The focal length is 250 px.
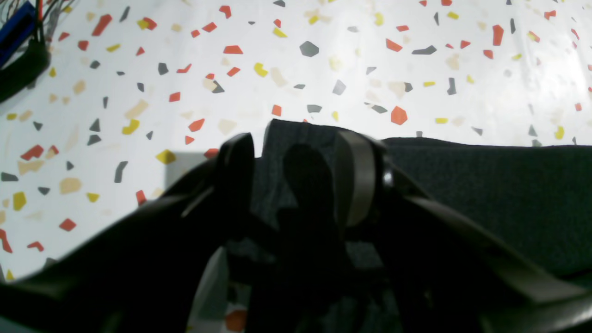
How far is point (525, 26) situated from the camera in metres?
0.204

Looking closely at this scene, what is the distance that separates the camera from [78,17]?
7.54 inches

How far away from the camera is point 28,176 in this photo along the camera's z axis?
16.4 cm

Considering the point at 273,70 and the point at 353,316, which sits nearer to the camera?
the point at 353,316

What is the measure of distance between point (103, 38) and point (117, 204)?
0.129 m

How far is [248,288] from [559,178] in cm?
21.1

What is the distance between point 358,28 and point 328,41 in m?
0.028

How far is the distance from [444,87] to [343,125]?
0.084 metres

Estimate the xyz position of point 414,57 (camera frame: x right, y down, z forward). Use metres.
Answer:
(0.088, -0.086, 0.193)

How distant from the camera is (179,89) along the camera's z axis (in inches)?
7.17

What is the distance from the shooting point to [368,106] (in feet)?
0.598

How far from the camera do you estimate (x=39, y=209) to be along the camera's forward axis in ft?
0.522

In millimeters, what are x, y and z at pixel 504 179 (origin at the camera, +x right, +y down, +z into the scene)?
(131, 6, 161)

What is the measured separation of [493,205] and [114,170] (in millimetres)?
246

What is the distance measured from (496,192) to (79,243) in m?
0.263

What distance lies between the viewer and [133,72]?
0.184 metres

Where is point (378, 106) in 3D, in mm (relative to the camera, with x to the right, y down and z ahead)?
(56, -46, 183)

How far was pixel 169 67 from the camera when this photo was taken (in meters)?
0.186

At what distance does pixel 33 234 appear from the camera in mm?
155

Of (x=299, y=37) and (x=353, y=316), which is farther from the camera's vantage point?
(x=299, y=37)
